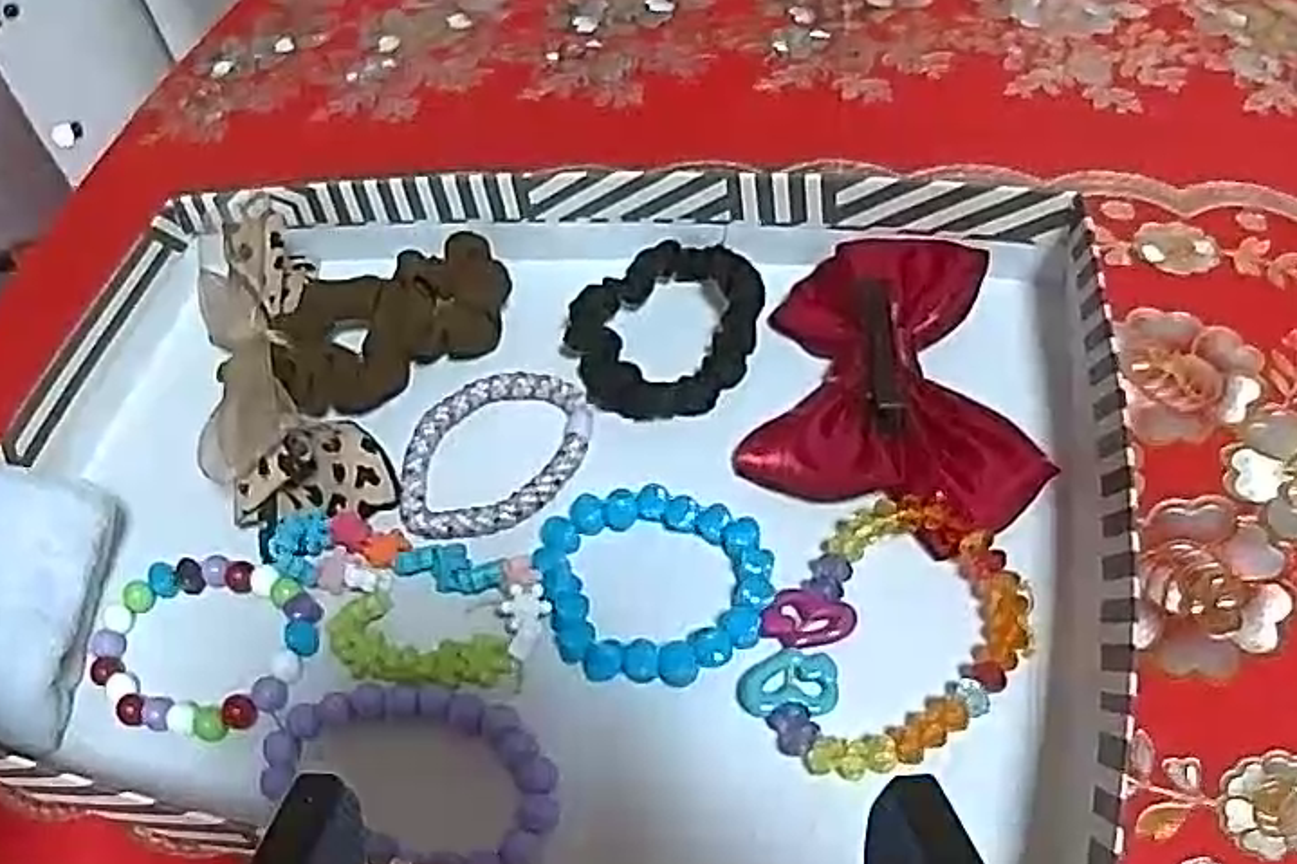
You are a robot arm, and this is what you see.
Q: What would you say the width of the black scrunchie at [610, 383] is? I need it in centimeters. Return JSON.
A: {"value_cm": 5.8}
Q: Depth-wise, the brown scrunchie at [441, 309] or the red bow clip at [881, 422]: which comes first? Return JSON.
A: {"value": "red bow clip"}
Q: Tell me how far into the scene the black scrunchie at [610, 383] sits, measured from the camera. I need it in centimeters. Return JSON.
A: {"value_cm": 32.8}
